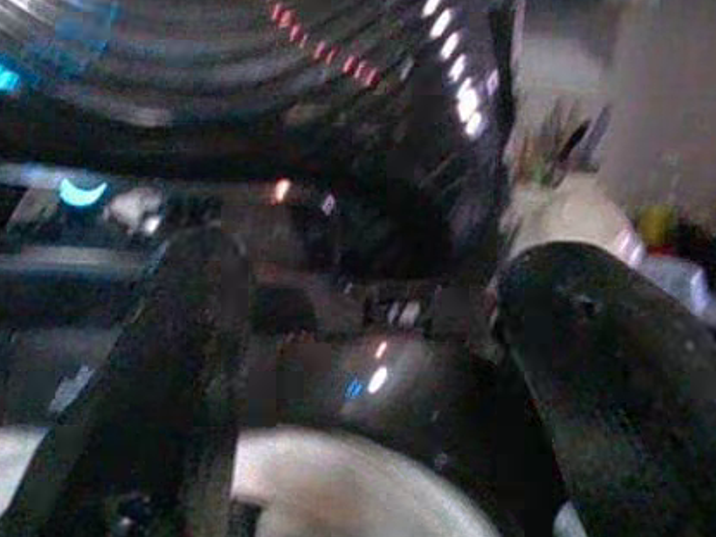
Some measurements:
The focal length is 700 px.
Question: Can you tell how far the spot at pixel 259,54 is from the camera?
A) 17.9 cm
B) 8.3 cm
C) 38.7 cm
D) 83.6 cm
Answer: C) 38.7 cm

Question: how about the spot at pixel 182,33, is it farther than 50 cm from the camera
A) Yes
B) No
Answer: B) No

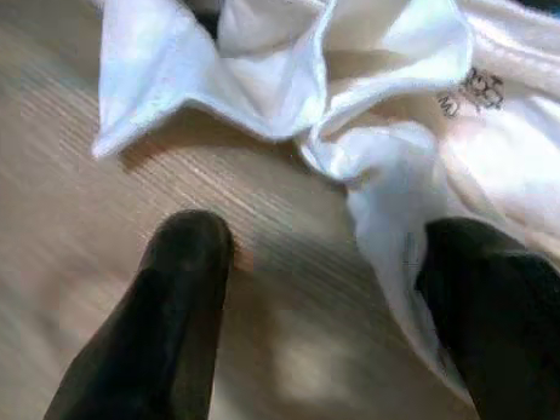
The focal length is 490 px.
Question: Can you tell how far the spot at pixel 467,339 is from the camera?
A) 3.2 cm
B) 5.0 cm
C) 12.1 cm
D) 7.8 cm
Answer: D) 7.8 cm

Question: how about the spot at pixel 452,237, is it farther than 20 cm from the camera
A) Yes
B) No
Answer: B) No

